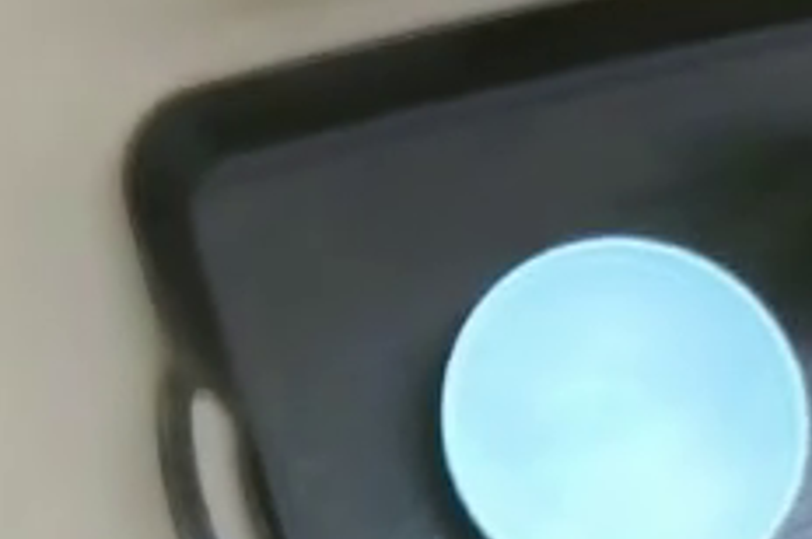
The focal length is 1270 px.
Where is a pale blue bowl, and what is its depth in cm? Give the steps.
Pixel: (624, 397)
Endpoints: (442, 421), (806, 421)
Size in the image = 806 - 442 = 364 px
Actual size ≈ 12.0 cm
Depth = focal length · actual size / size in the image = 1270 · 12.0 / 364 = 41.9 cm
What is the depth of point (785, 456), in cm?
41.0
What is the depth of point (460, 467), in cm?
40.0
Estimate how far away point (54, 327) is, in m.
0.41
